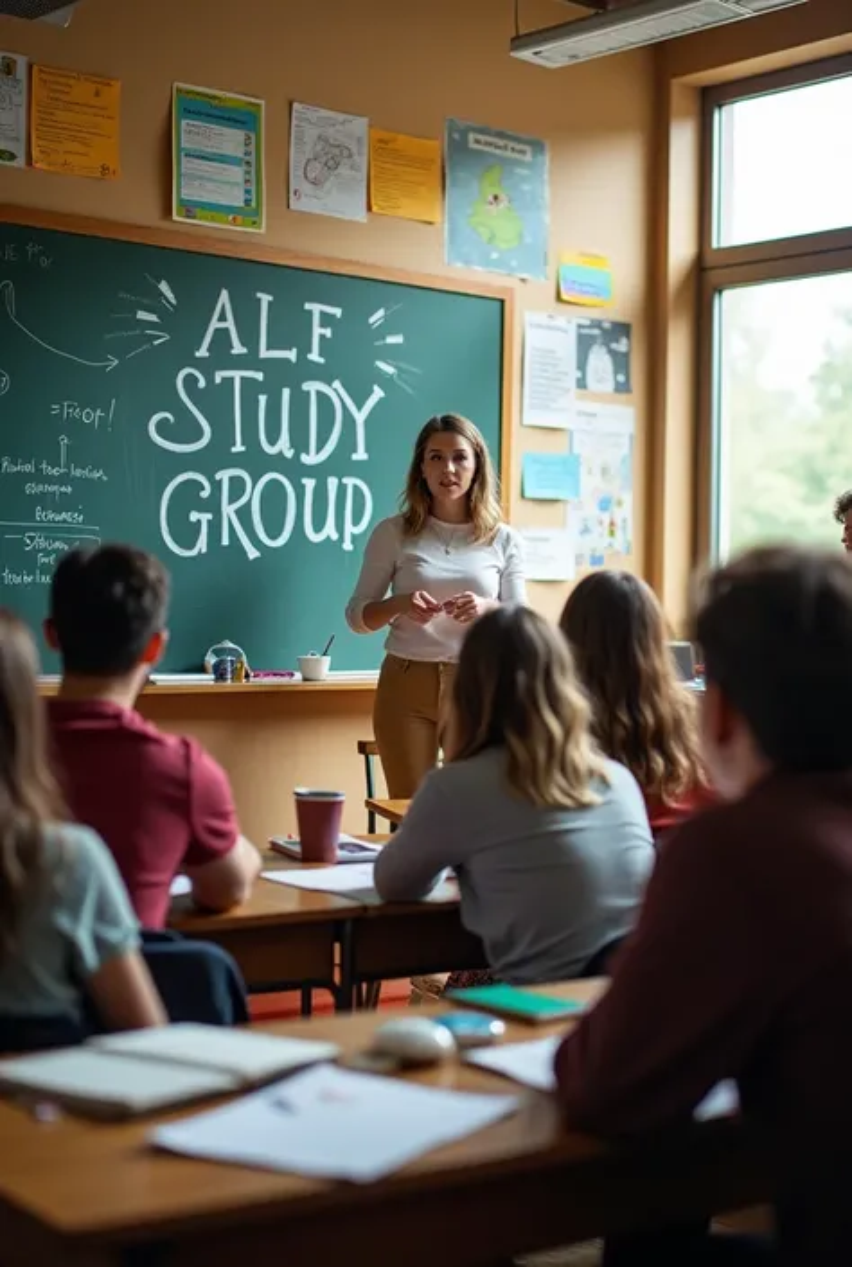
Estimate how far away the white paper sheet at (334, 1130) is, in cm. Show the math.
Endpoints: (152, 1142), (516, 1100)
Real span ≈ 31.8 cm
Span in the image = √((516 − 152)² + (1142 − 1100)²) = 366 px
Focal length ≈ 1710 px
Distance from the camera = focal length × real span / span in the image = 1710 × 31.8 / 366 = 148.6 cm
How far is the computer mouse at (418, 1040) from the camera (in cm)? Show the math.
Endpoints: (369, 1046), (457, 1046)
Real span ≈ 8.8 cm
Span in the image = 457 − 369 = 88 px
Distance from the camera = focal length × real span / span in the image = 1710 × 8.8 / 88 = 171.0 cm
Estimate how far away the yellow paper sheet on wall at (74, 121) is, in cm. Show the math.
Endpoints: (74, 72), (74, 176)
Real span ≈ 29.6 cm
Span in the image = 176 − 72 = 104 px
Distance from the camera = focal length × real span / span in the image = 1710 × 29.6 / 104 = 486.7 cm
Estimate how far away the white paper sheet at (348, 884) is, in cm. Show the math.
Endpoints: (261, 878), (455, 878)
Real span ≈ 32.8 cm
Span in the image = 455 − 261 = 194 px
Distance from the camera = focal length × real span / span in the image = 1710 × 32.8 / 194 = 289.1 cm
